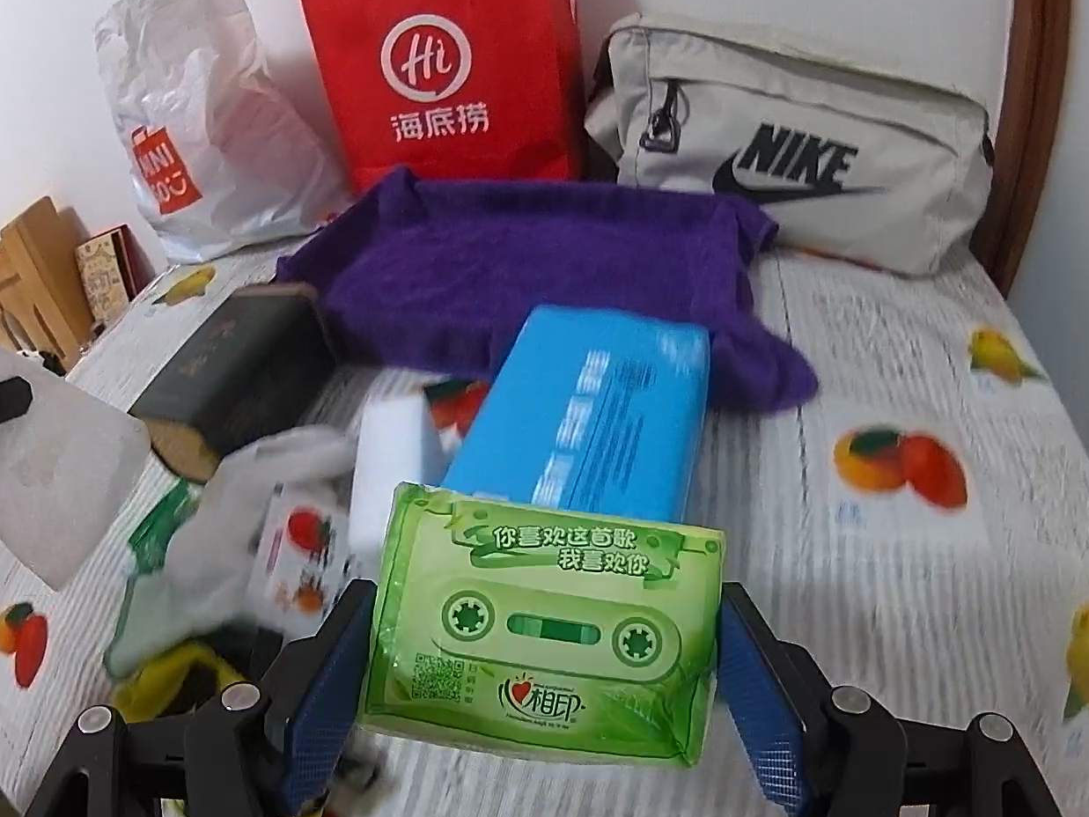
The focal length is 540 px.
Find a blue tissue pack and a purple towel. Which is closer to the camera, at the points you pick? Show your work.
Blue tissue pack: at (598, 414), depth ≈ 20.4 cm
Purple towel: at (536, 273), depth ≈ 38.0 cm
Compare the depths: 20.4 < 38.0
Answer: blue tissue pack
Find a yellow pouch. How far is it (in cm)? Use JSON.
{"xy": [175, 678], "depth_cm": 16.9}
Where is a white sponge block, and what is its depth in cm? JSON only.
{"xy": [395, 458], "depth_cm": 21.4}
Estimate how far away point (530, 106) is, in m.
0.400
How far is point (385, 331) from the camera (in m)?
0.308
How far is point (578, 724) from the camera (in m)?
0.093
